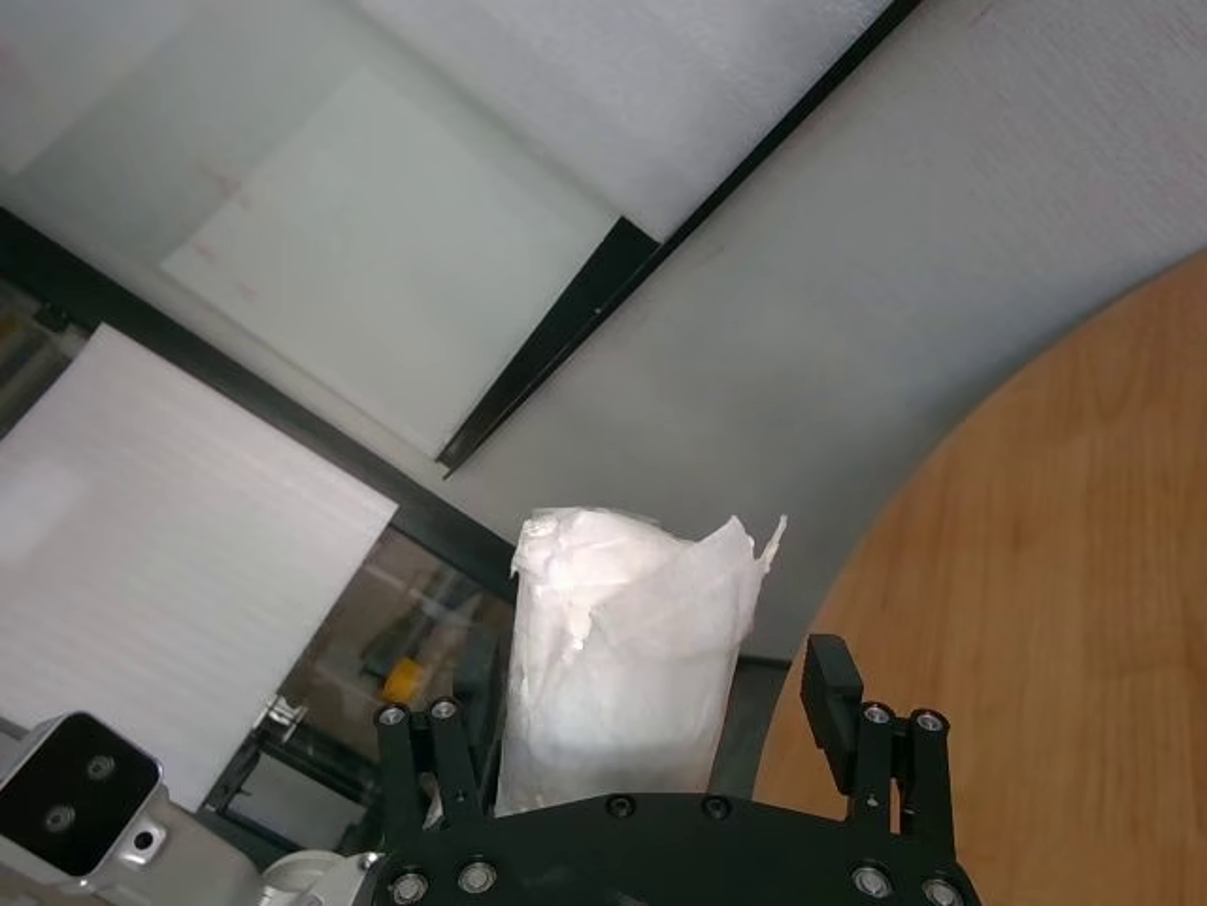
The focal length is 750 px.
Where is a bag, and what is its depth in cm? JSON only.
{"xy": [623, 654], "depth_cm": 13.0}
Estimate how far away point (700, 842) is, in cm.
10.7
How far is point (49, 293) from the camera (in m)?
2.055
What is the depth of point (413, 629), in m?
3.939
